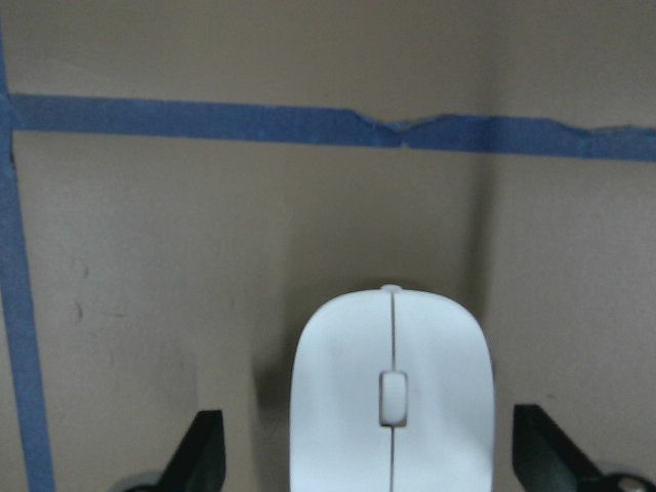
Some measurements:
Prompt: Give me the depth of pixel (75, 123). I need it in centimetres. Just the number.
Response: 13.4

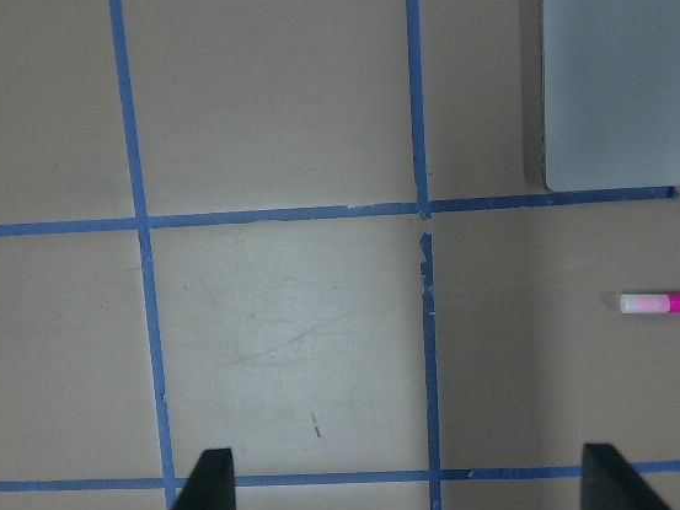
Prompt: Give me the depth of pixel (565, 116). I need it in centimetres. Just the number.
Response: 44.5

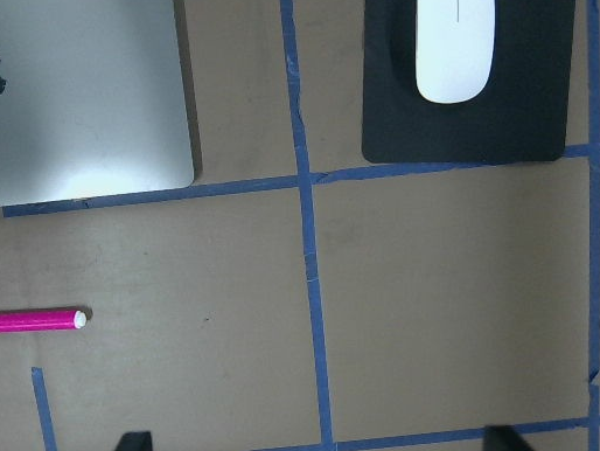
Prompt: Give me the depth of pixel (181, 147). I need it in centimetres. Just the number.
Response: 42.7

